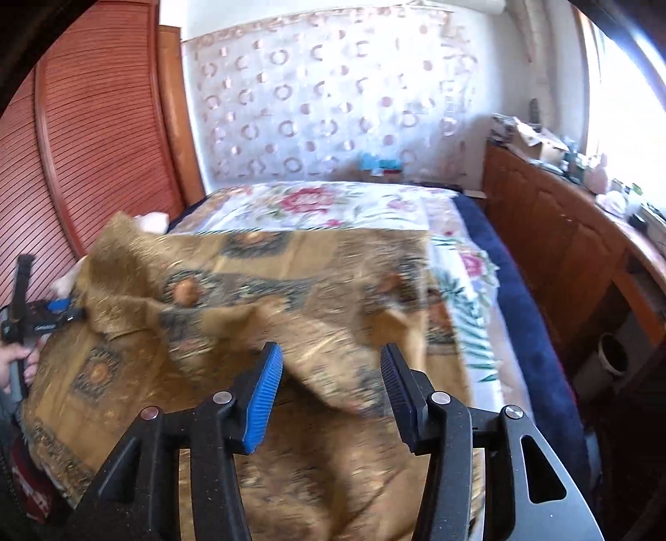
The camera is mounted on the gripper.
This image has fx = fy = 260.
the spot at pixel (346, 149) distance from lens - 178cm
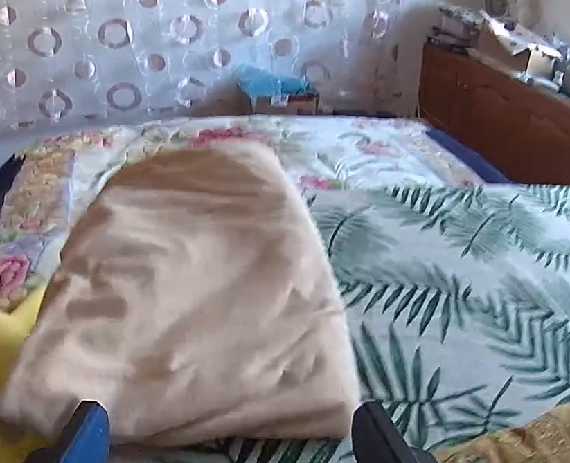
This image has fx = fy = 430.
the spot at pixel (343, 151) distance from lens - 119cm
